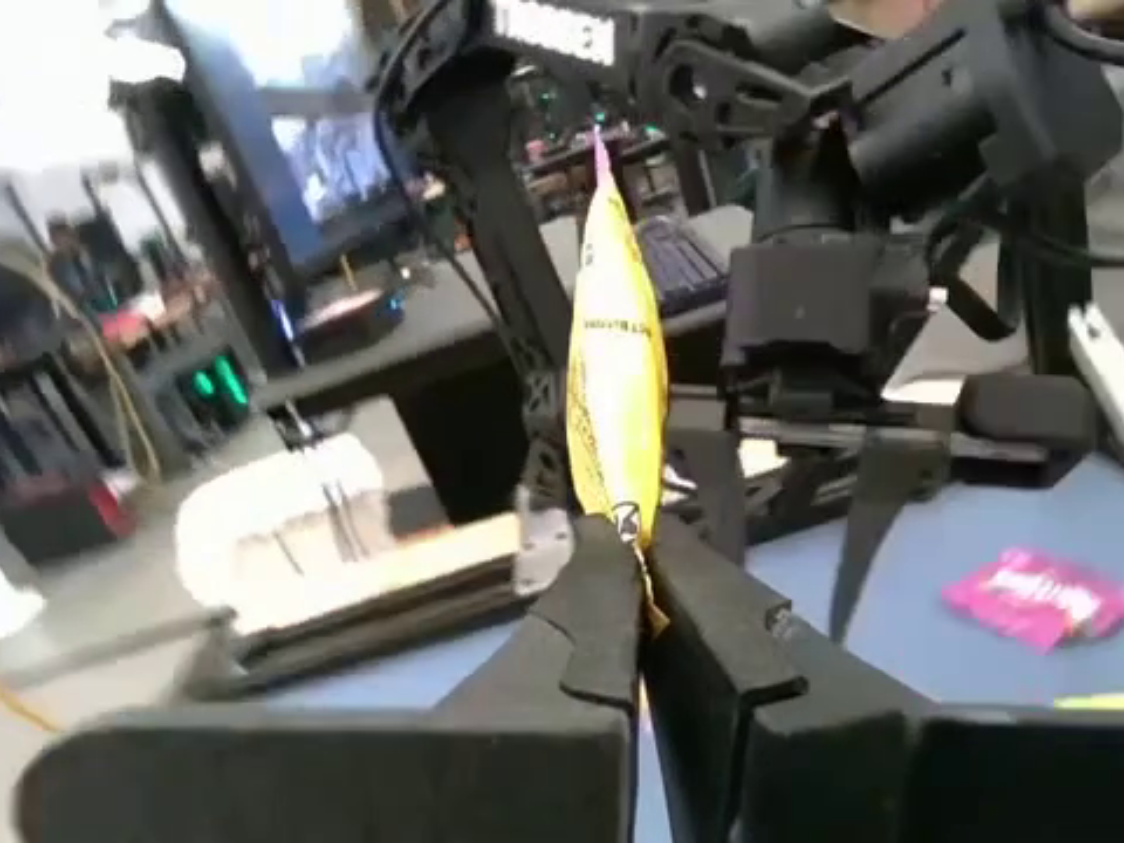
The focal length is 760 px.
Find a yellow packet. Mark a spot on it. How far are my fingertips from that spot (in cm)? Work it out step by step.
Where the fingertips would meet: pixel (642, 561), depth ≈ 11.0 cm
Yellow packet: pixel (617, 352), depth ≈ 10.9 cm
Forward = object depth - fingertip depth = 10.9 - 11.0 = -0.1 cm
Right of the fingertips ≈ -0.4 cm
Down from the fingertips ≈ -3.0 cm
Distance = √(forward² + right² + down²) = √((-0.1)² + (-0.4)² + (-3.0)²) = 3.0 cm
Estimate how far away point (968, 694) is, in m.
0.40
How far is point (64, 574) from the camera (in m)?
3.56
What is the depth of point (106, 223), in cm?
389.6
